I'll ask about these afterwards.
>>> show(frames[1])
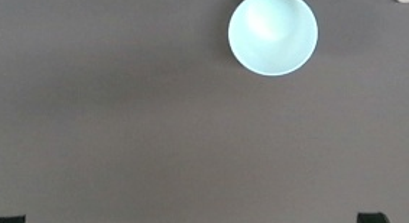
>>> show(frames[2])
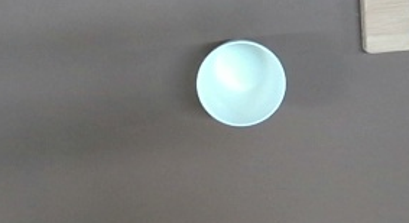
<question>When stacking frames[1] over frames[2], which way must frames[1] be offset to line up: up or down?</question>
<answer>down</answer>
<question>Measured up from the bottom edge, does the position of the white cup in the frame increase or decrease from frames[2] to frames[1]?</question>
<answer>increase</answer>
